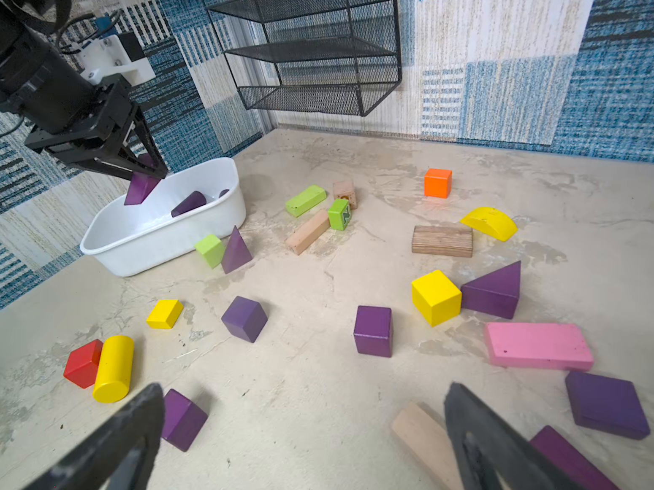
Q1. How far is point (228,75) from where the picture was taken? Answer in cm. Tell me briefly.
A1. 69.3 cm.

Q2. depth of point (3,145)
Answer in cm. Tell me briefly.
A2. Close to 43.5 cm.

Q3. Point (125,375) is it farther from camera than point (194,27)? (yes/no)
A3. No

